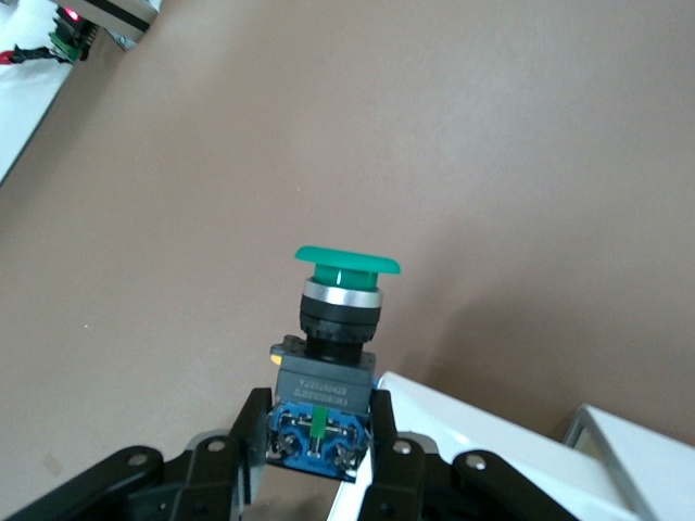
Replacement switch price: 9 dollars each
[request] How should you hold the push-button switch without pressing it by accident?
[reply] Grip its body, not the top
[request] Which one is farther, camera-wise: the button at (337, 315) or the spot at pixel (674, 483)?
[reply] the spot at pixel (674, 483)
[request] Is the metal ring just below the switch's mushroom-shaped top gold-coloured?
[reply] No, the ring is silver-coloured.
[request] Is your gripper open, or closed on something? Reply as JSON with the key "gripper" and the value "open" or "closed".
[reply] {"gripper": "closed"}
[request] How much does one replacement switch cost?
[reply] One replacement switch costs 9 dollars.
